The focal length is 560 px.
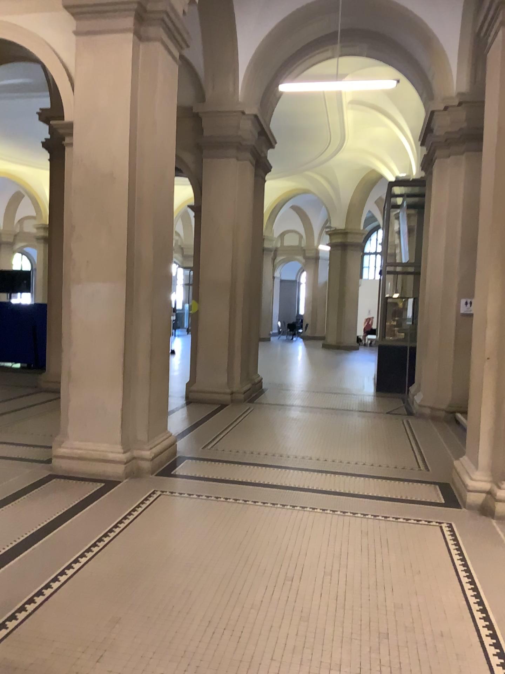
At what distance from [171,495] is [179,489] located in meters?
0.13

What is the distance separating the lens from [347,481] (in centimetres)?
494

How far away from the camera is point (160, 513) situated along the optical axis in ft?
13.6

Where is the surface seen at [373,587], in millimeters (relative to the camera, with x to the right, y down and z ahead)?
(696, 1467, 3191)

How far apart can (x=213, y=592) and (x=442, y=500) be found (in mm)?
2436

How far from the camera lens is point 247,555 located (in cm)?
352

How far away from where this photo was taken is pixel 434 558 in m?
3.60

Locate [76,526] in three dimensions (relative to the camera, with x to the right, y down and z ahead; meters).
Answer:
(-1.20, 1.35, 3.84)

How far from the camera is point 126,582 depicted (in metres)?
3.14

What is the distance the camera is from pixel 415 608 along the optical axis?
2.99 m

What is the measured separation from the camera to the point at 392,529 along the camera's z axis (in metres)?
4.05

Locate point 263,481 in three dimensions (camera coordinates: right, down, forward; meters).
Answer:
(0.10, 1.33, 4.89)

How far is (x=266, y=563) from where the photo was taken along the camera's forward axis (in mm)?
3422

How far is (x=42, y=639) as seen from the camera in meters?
2.58
